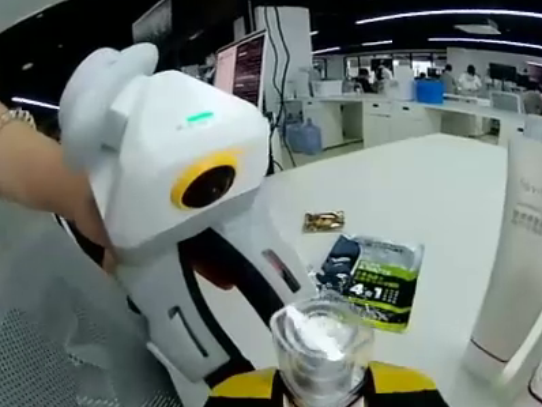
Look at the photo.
From the camera, how far is the spot at (130, 236)?
10 centimeters
Does the gap between the lens and the spot at (224, 236) exceed 8 centimeters? (yes/no)
yes
What depth would a depth sensor at the camera report for the spot at (225, 372)?
11 centimeters
Distance of the spot at (522, 315) from the lens?
12 centimeters
What's the depth to the spot at (432, 72)?
435 centimeters
Please report the distance between the lens and the spot at (523, 136).
11 centimeters
what is distance of the spot at (533, 241) to the camera
11 centimeters
